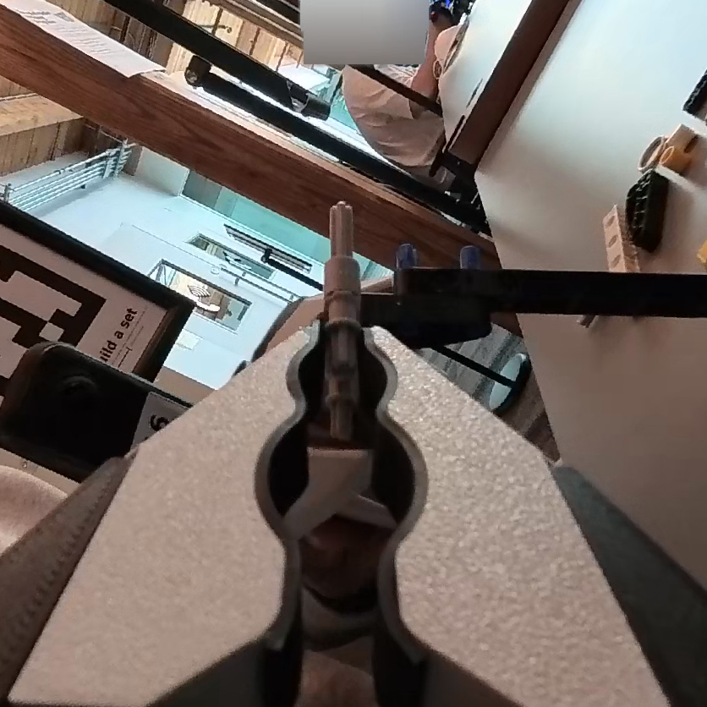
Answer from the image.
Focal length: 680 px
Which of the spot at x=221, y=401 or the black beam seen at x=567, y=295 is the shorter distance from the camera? the spot at x=221, y=401
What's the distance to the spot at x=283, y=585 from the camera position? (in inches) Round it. 3 inches
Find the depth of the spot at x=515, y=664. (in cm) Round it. 7 centimeters
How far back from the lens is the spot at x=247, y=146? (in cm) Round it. 193 centimeters
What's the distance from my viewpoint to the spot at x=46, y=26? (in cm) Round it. 187 centimeters
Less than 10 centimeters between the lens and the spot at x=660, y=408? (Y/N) N
